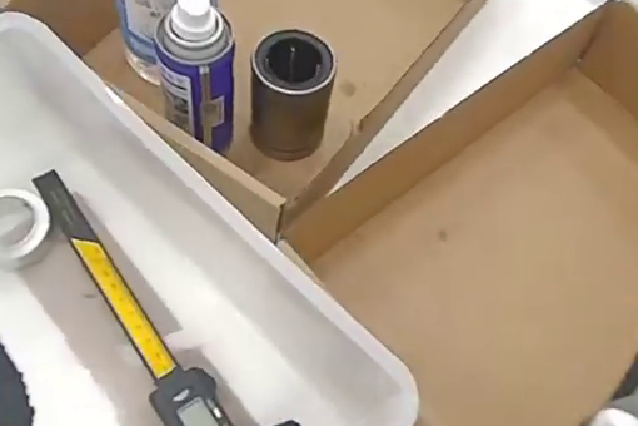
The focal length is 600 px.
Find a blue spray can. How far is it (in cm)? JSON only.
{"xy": [195, 48], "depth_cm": 31.7}
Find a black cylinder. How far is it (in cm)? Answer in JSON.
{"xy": [295, 67], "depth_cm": 37.9}
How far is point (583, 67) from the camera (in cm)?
46.2
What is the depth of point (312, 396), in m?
0.35
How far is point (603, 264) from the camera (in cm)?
40.4
